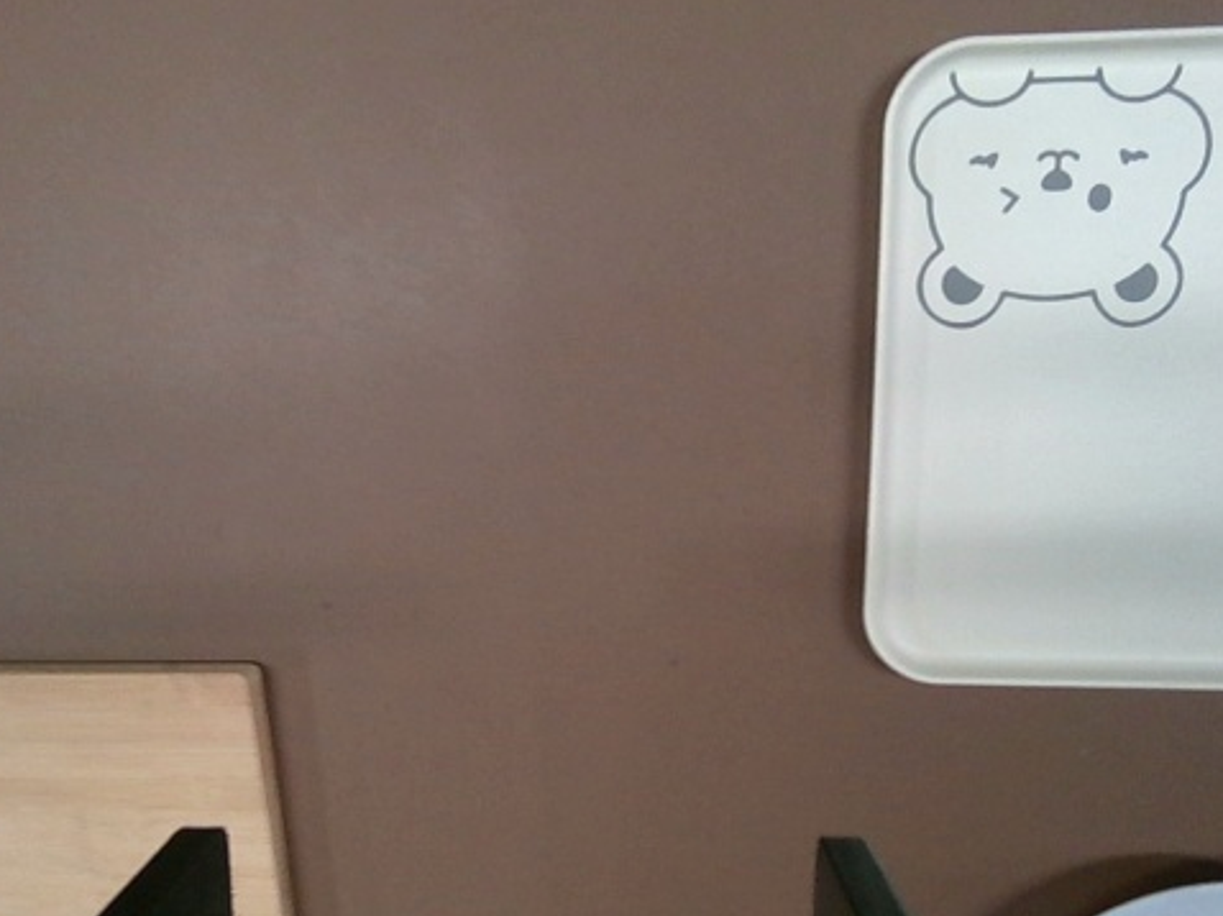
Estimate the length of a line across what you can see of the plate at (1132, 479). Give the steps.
Actual span ≈ 27.0 cm
Edge pixels: (1130, 34), (1130, 684)
Span in pixels = 684 - 34 = 650 px
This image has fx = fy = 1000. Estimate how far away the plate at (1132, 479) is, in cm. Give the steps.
Depth = focal length × actual span / span in pixels = 1000 × 27.0 / 650 = 41.5 cm
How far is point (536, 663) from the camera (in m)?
0.470
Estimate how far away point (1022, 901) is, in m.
0.468
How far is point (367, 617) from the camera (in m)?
0.475
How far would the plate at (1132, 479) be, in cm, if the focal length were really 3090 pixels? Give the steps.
Depth = focal length × actual span / span in pixels = 3090 × 27.0 / 650 = 128.4 cm
